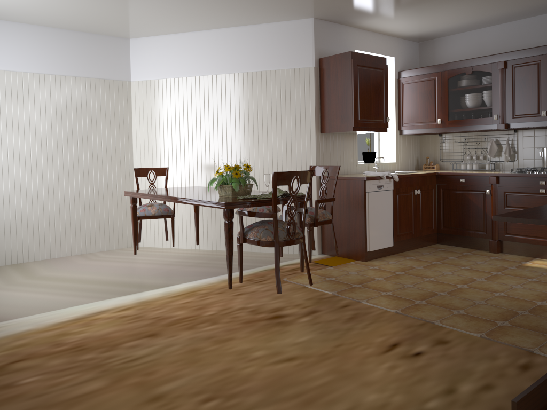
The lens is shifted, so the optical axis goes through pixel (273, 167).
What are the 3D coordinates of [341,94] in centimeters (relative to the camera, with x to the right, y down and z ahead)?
(68, -73, 469)

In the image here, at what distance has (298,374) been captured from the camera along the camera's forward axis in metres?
2.25

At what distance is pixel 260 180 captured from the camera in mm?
5082

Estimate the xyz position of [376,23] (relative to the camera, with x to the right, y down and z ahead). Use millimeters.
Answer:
(1116, -1559, 5126)

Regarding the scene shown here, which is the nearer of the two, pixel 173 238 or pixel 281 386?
pixel 281 386

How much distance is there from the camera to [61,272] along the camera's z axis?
14.4 ft

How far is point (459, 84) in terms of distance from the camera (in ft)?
17.0

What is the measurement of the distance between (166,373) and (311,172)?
1.43 meters

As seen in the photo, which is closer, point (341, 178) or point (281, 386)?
point (281, 386)

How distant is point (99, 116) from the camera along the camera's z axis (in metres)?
5.32

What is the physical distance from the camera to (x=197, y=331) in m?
2.83

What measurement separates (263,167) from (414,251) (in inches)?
71.4

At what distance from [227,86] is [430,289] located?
295 cm

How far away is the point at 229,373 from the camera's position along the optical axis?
2.27 metres

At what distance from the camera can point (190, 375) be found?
226 centimetres

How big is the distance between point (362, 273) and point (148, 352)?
83.6 inches

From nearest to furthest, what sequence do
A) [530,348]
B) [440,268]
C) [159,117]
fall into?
1. [530,348]
2. [440,268]
3. [159,117]

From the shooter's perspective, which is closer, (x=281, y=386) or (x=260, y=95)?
(x=281, y=386)

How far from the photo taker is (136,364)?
2.39 metres

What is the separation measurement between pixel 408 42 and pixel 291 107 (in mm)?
2025

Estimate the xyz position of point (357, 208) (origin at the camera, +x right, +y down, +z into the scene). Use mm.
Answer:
(806, 398, 4553)

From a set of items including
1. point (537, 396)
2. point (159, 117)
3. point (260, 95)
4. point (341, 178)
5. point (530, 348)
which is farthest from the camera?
point (159, 117)

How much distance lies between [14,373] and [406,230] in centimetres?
374
